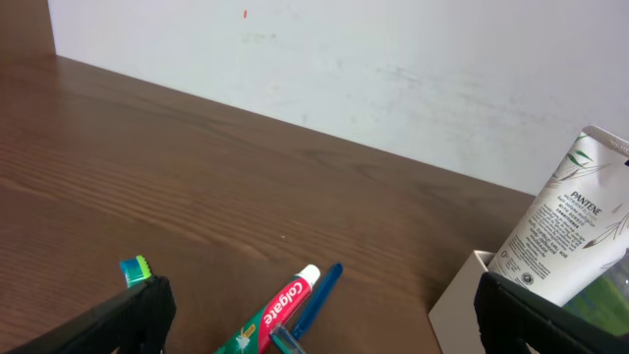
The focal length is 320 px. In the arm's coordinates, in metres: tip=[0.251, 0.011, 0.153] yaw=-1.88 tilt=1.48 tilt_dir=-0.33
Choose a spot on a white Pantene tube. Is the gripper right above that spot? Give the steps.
White Pantene tube: pixel (566, 242)
Where the gripper would land: below the picture
Error right in the picture ≈ 0.173 m
Error up in the picture ≈ 0.090 m
Picture right, in the arm's axes = (cos(yaw), sin(yaw)) = (cos(-1.88), sin(-1.88)) = (-0.304, -0.953)
Picture up, in the arm's axes = (-sin(yaw), cos(yaw)) = (0.953, -0.304)
Move = error right × picture right + error up × picture up = 0.173 × (-0.304, -0.953) + 0.090 × (0.953, -0.304) = (0.033, -0.192) m
Goal = tip + move = (0.251, 0.011) + (0.033, -0.192) = (0.284, -0.181) m
Length of the move = √(0.033² + (-0.192)²) = 0.195 m
Lined up (within 0.02 m)? 0.195 ≥ 0.02, so no
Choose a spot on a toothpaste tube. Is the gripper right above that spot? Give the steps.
Toothpaste tube: pixel (267, 316)
Where the gripper would land: below the picture
Error right in the picture ≈ 0.003 m
Error up in the picture ≈ 0.093 m
Picture right, in the arm's axes = (cos(yaw), sin(yaw)) = (cos(-1.88), sin(-1.88)) = (-0.304, -0.953)
Picture up, in the arm's axes = (-sin(yaw), cos(yaw)) = (0.953, -0.304)
Move = error right × picture right + error up × picture up = 0.003 × (-0.304, -0.953) + 0.093 × (0.953, -0.304) = (0.088, -0.031) m
Goal = tip + move = (0.251, 0.011) + (0.088, -0.031) = (0.339, -0.020) m
Length of the move = √(0.088² + (-0.031)²) = 0.093 m
Lined up (within 0.02 m)? 0.093 ≥ 0.02, so no
